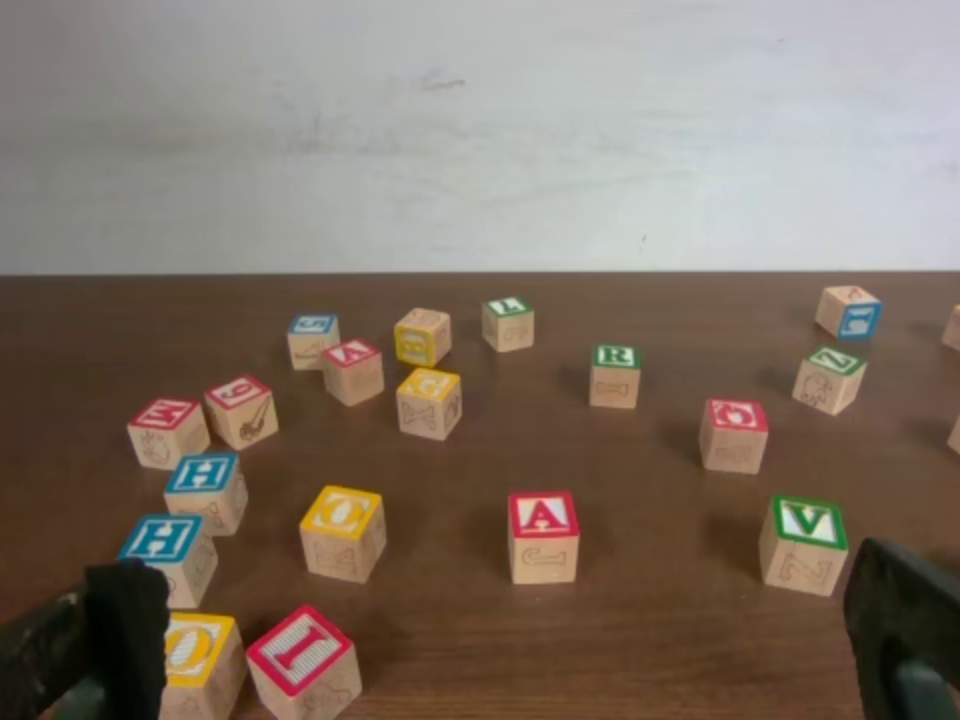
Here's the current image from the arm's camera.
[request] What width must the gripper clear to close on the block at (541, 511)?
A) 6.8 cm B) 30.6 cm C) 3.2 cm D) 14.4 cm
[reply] C) 3.2 cm
